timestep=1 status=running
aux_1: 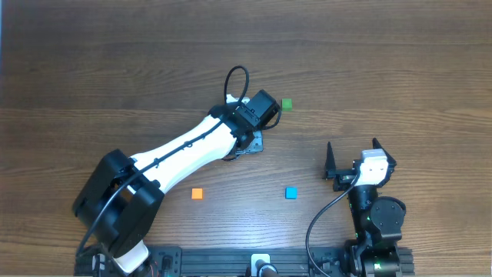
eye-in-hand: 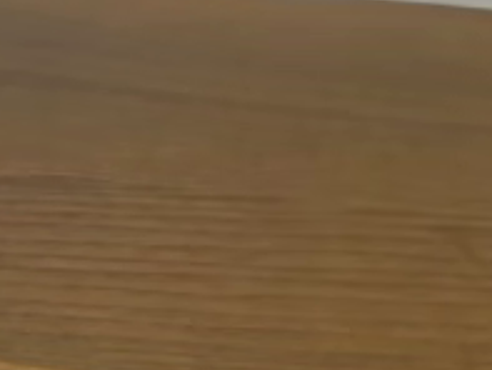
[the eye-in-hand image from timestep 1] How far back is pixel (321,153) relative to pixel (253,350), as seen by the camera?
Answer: ~12 centimetres
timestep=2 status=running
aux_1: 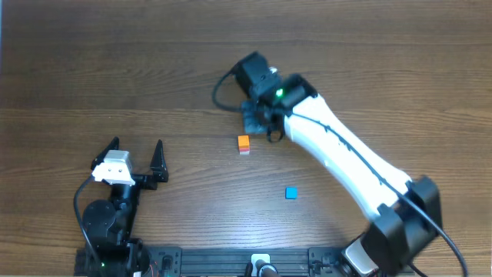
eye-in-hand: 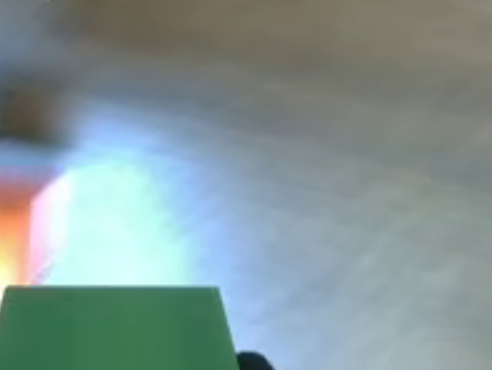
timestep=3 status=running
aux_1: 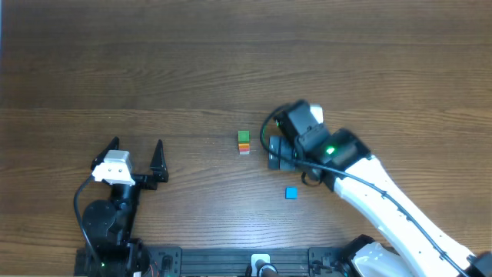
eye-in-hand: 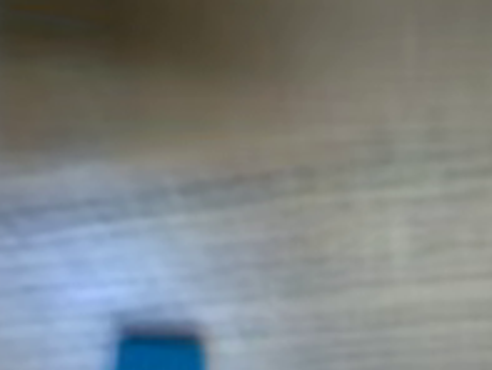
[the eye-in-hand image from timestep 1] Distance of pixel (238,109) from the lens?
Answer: ~49 centimetres
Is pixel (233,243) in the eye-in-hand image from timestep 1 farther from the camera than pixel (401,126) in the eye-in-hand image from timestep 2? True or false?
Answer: true
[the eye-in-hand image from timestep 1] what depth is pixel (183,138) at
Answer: ~45 centimetres
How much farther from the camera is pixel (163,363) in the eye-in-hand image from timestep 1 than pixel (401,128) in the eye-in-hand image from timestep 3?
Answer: 9 centimetres
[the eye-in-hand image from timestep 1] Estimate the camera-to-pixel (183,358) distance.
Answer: ~33 centimetres
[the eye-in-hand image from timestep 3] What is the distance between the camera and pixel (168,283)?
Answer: ~23 centimetres
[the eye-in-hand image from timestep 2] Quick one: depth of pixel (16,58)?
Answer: ~23 centimetres
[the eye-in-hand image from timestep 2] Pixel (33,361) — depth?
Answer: ~8 centimetres
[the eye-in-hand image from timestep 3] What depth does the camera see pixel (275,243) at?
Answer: ~23 centimetres
